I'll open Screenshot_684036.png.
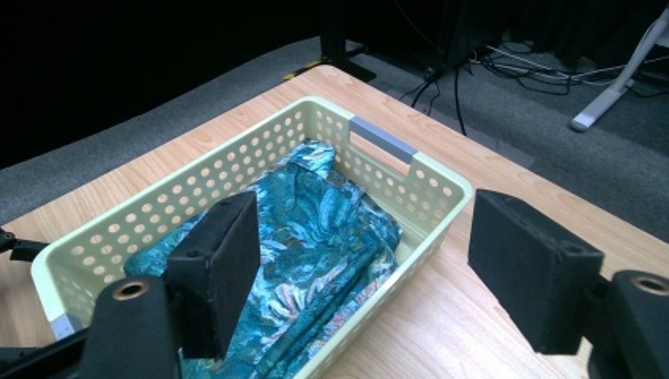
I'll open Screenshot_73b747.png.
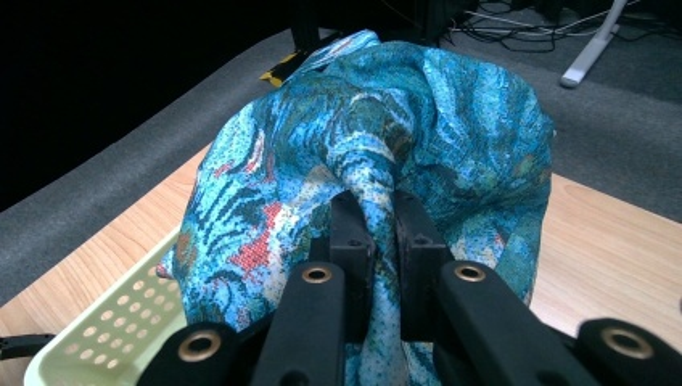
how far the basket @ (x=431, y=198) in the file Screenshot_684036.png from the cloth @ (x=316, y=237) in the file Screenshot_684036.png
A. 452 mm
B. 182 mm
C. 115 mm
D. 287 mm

C

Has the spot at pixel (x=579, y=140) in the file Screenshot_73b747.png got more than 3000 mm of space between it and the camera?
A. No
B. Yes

A

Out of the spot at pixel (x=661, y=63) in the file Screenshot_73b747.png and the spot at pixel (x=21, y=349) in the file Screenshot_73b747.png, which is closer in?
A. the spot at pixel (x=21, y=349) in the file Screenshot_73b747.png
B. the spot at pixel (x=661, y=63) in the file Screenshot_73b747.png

A

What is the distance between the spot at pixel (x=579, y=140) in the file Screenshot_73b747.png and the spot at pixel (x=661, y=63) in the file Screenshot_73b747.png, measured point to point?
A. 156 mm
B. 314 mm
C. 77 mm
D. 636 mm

D

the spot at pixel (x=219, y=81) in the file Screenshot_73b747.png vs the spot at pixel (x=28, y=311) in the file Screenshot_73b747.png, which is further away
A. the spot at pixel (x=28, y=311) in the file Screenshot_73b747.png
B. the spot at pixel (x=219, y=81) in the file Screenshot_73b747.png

B

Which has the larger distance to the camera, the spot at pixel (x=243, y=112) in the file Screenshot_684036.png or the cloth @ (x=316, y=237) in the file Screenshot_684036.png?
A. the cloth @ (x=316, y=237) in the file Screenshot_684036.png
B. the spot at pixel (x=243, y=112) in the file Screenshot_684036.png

B

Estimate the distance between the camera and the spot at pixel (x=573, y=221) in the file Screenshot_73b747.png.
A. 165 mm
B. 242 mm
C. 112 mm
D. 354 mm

D

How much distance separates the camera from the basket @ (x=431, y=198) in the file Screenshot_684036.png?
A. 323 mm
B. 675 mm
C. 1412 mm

A

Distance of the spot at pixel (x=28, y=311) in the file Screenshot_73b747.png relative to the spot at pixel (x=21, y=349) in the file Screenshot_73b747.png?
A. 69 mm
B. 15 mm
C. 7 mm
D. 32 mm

A

